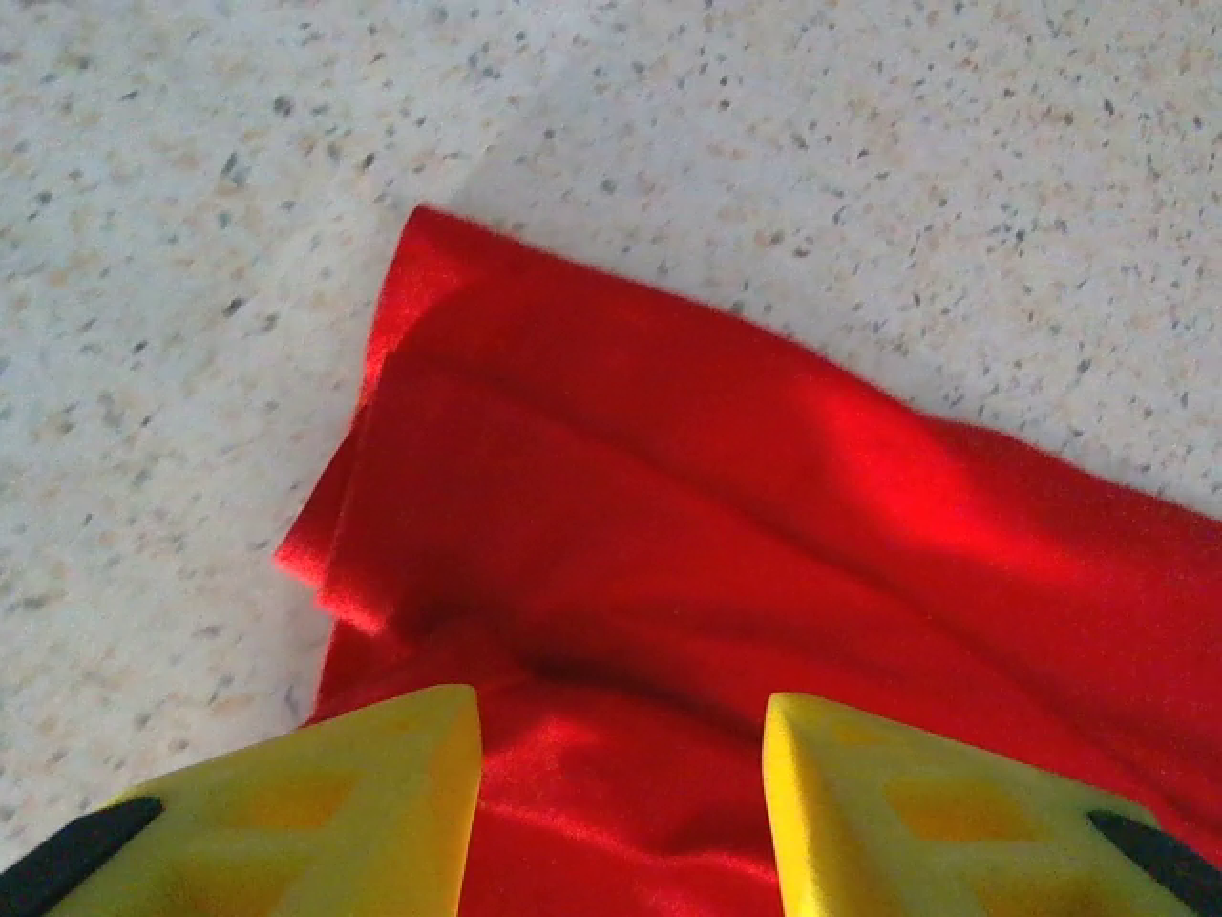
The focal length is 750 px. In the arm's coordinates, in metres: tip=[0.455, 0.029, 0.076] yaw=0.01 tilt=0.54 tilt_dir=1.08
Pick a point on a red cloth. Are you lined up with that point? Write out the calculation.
Red cloth: pixel (726, 518)
Going straight down, the gripper lands at: (545, 628)
Error right in the picture ≈ 0.038 m
Error up in the picture ≈ 0.022 m
Picture right, in the arm's axes = (cos(yaw), sin(yaw)) = (cos(0.01), sin(0.01)) = (1.000, 0.010)
Picture up, in the arm's axes = (-sin(yaw), cos(yaw)) = (-0.010, 1.000)
Move = error right × picture right + error up × picture up = 0.038 × (1.000, 0.010) + 0.022 × (-0.010, 1.000) = (0.038, 0.022) m
New position = tip + move = (0.455, 0.029) + (0.038, 0.022) = (0.493, 0.051) m
Distance to move = √(0.038² + 0.022²) = 0.044 m
Lined up (within 0.02 m)? 0.044 ≥ 0.02, so no
